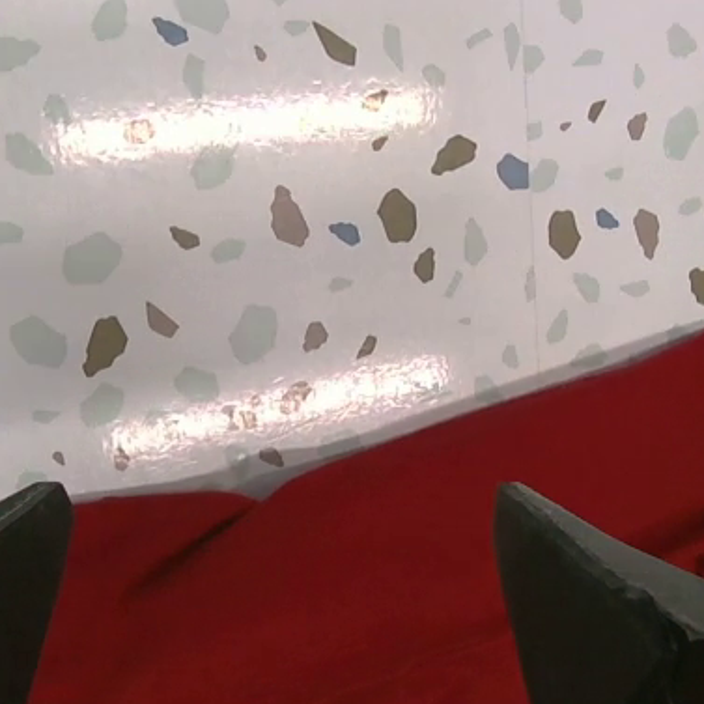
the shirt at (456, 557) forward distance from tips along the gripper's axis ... 5.7 centimetres
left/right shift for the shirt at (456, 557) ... 6.3 centimetres to the right
